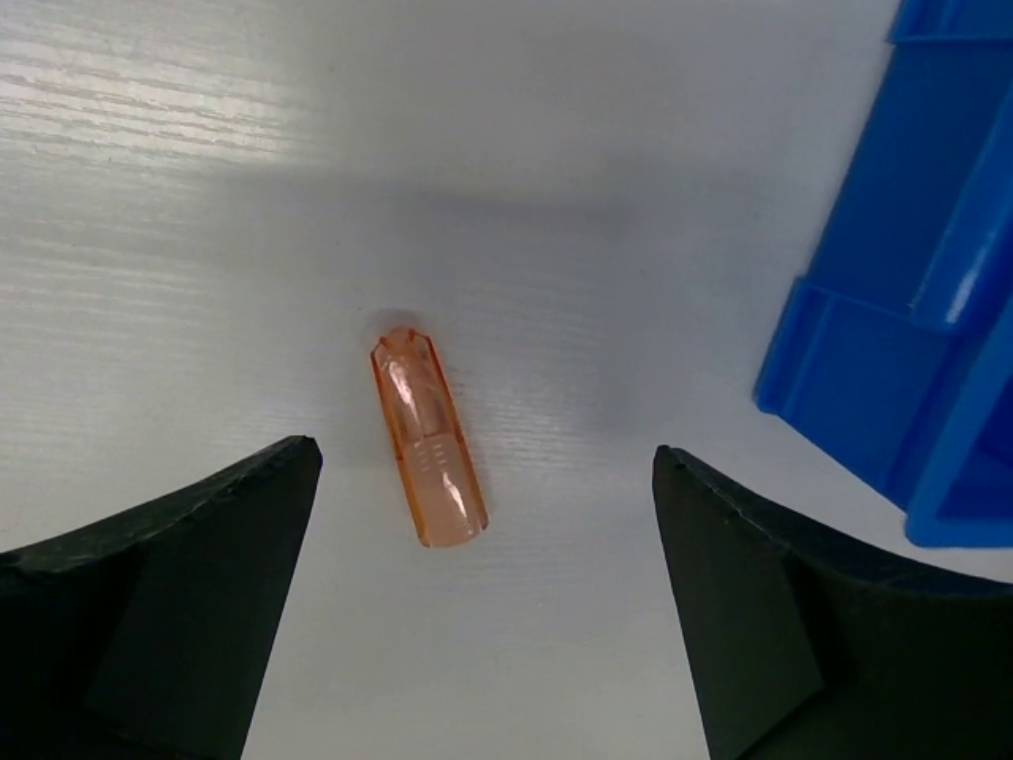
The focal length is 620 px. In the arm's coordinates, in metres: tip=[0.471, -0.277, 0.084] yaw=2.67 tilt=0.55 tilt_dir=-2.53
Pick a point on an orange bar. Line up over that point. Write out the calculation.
Orange bar: pixel (429, 439)
Going straight down, the gripper lands at: (437, 365)
Error right in the image ≈ -0.004 m
Error up in the image ≈ -0.025 m
Image right, in the arm's axes = (cos(yaw), sin(yaw)) = (cos(2.67), sin(2.67)) = (-0.891, 0.454)
Image up, in the arm's axes = (-sin(yaw), cos(yaw)) = (-0.454, -0.891)
Move = error right × image right + error up × image up = -0.004 × (-0.891, 0.454) + (-0.025) × (-0.454, -0.891) = (0.015, 0.020) m
Target = tip + move = (0.471, -0.277) + (0.015, 0.020) = (0.486, -0.257) m
Distance to move = √(0.015² + 0.020²) = 0.025 m
Already lined up (within 0.02 m)? 0.025 ≥ 0.02, so no
